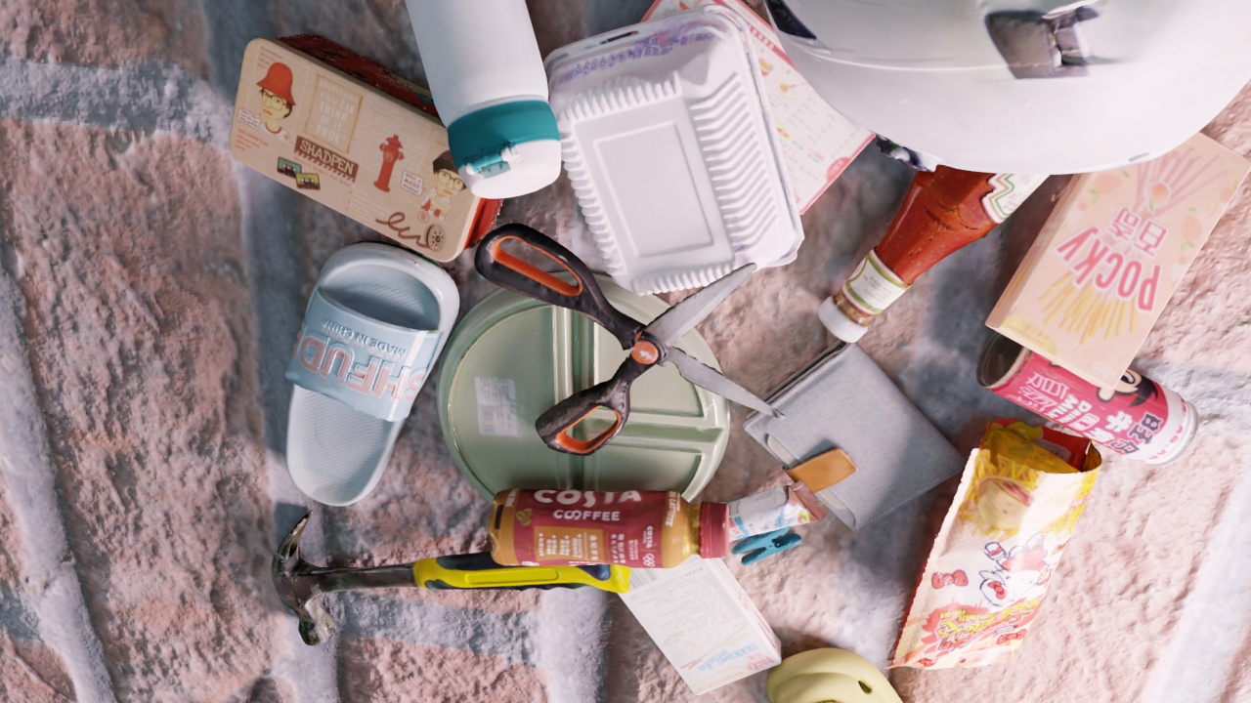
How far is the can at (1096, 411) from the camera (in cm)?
60.1
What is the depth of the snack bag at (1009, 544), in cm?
65.7
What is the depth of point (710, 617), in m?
0.731
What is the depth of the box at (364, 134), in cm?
58.7
